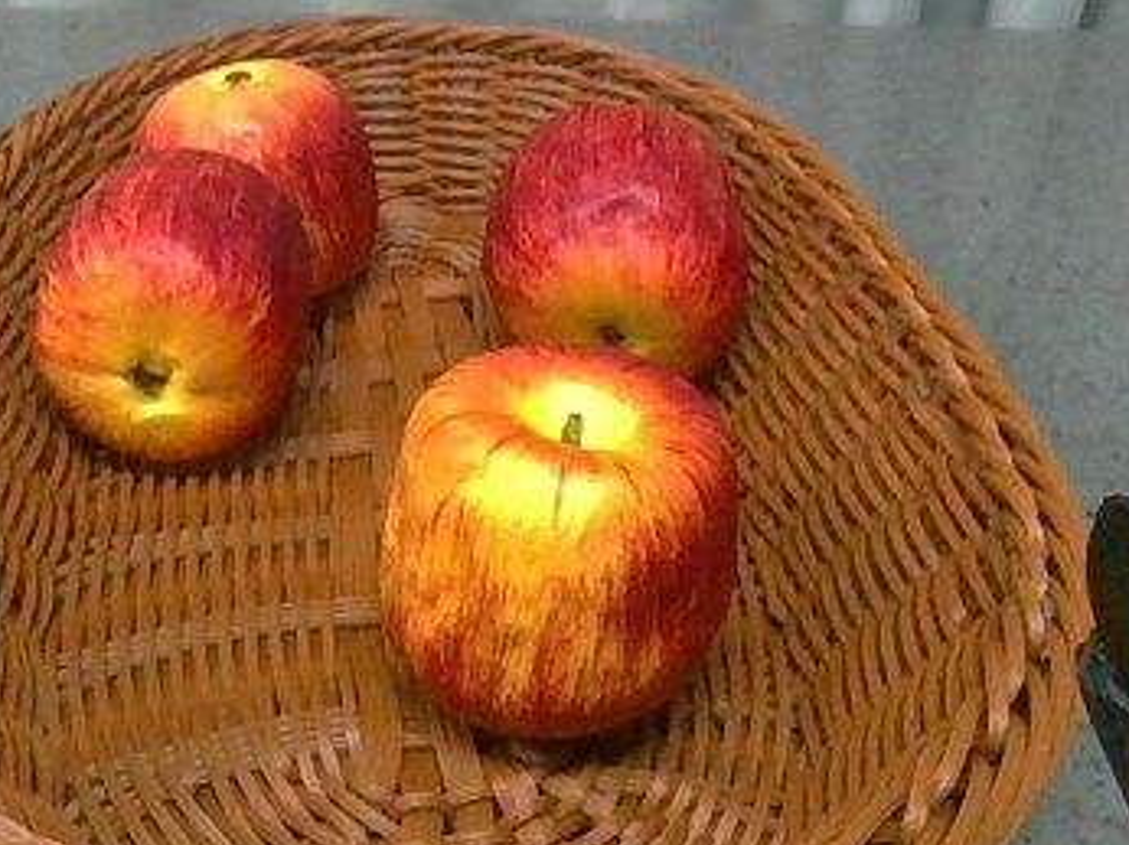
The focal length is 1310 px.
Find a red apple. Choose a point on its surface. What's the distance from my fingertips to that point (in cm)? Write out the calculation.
Where the fingertips would meet: pixel (518, 523), depth ≈ 10.2 cm
Red apple: pixel (618, 226), depth ≈ 31.7 cm
Ahead = object depth − fingertip depth = 31.7 − 10.2 = 21.5 cm
Right of the fingertips ≈ 4.3 cm
Down from the fingertips ≈ -2.7 cm
Total distance = √(ahead² + right² + down²) = √(21.5² + 4.3² + (-2.7)²) = 22.1 cm
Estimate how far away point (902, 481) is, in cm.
27.2
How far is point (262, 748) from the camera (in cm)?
25.3
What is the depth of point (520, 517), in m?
0.224
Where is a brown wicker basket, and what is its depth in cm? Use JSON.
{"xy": [220, 814], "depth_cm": 24.0}
